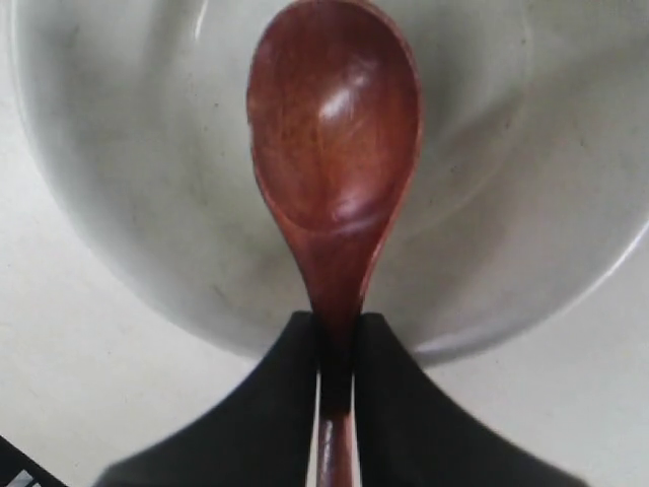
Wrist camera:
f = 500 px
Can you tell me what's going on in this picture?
Dark gripper fingers hold a glossy reddish-brown wooden spoon by its handle above a pale, empty bowl on a light surface.

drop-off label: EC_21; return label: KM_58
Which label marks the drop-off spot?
EC_21

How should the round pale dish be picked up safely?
Gently, with a steady grip on its rim.

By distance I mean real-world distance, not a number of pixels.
distance from the point at <275, 204> to the point at <587, 455>? Reply in plain English.
Best guess: 17.4 cm.

Distance, the cream bowl located at <122, 203> to the reddish-brown wooden spoon located at <335, 132>? Reply in plain English.
It's about 5.5 cm.

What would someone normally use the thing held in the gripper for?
It is normally used for scooping, stirring or eating food.

